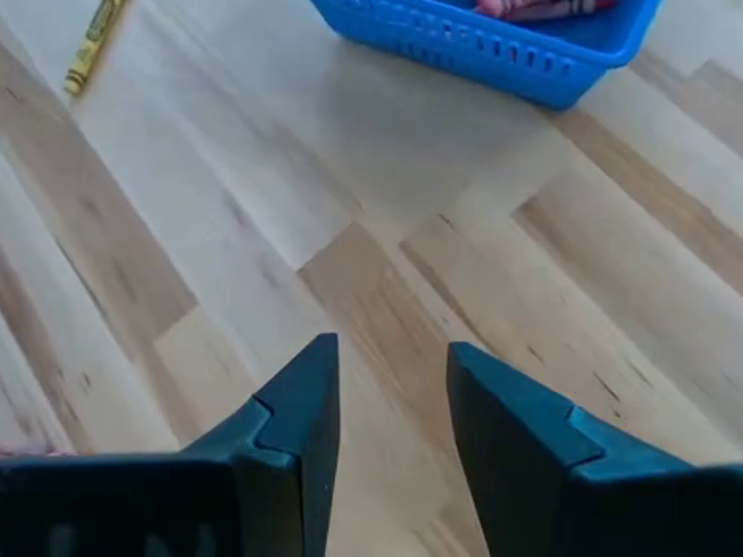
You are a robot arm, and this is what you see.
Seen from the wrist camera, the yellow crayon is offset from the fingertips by 16.5 centimetres to the left.
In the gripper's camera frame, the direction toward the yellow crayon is up.
